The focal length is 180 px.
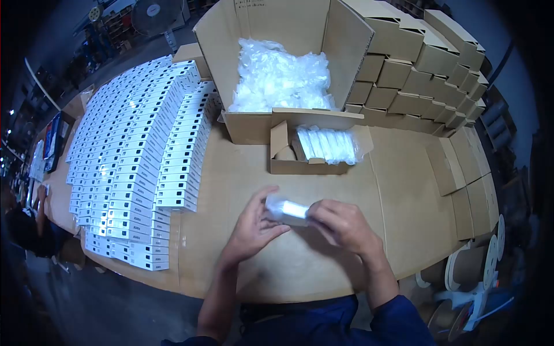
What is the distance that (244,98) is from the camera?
466 mm

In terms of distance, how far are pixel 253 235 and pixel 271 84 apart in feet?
1.311

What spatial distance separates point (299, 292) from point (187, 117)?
1.910ft

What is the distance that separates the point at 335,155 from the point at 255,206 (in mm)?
233

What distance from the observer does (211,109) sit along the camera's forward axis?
532mm

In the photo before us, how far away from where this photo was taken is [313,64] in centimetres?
45.4

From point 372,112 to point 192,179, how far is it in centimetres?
58.4

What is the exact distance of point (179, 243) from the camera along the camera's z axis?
421mm

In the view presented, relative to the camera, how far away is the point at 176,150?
1.421 feet

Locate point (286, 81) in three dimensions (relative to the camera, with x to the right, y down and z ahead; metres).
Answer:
(0.041, -0.278, 0.485)

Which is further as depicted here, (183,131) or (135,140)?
(183,131)

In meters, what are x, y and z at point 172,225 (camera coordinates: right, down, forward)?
(-0.292, 0.151, 0.441)

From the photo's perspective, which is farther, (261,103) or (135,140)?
(261,103)

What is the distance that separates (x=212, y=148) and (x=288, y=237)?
34.7 centimetres

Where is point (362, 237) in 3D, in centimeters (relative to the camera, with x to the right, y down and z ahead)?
(14.9, 10.6, 25.5)

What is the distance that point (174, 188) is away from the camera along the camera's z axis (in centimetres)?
39.4

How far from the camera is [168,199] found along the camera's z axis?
0.382 meters

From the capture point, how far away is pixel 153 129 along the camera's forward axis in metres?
0.373

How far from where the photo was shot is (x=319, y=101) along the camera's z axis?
452 mm

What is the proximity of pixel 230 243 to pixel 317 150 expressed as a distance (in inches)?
11.35
